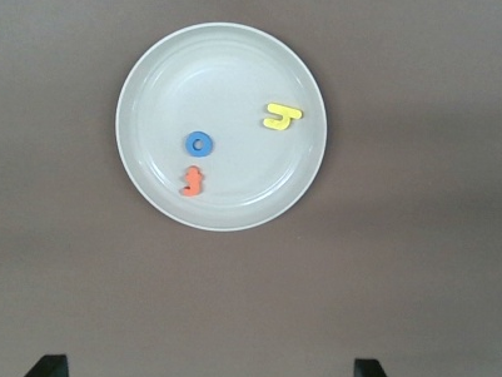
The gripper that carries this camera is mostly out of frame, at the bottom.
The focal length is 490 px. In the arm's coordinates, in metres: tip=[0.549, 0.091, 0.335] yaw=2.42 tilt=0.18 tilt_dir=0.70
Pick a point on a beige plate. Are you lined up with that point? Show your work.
Beige plate: at (219, 58)
Where the gripper would land: (241, 155)
Offset right in the picture ≈ -0.018 m
Offset up in the picture ≈ 0.093 m
Picture right, in the arm's axes = (cos(yaw), sin(yaw)) = (cos(2.42), sin(2.42)) = (-0.751, 0.661)
Picture up, in the arm's axes = (-sin(yaw), cos(yaw)) = (-0.661, -0.751)
Move = offset right × picture right + offset up × picture up = -0.018 × (-0.751, 0.661) + 0.093 × (-0.661, -0.751) = (-0.048, -0.082) m
Target = tip + move = (0.549, 0.091) + (-0.048, -0.082) = (0.501, 0.009) m
Distance to move = √((-0.048)² + (-0.082)²) = 0.095 m
Lined up (within 0.02 m)? 0.095 ≥ 0.02, so no
